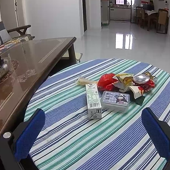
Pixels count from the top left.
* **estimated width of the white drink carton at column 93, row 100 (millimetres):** 41
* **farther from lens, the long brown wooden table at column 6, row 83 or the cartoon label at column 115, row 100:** long brown wooden table
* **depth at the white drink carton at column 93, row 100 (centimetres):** 36.3
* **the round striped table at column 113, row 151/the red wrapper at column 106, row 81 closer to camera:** round striped table
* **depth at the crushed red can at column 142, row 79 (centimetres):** 41.7
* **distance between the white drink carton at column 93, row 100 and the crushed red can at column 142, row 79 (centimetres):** 20.2
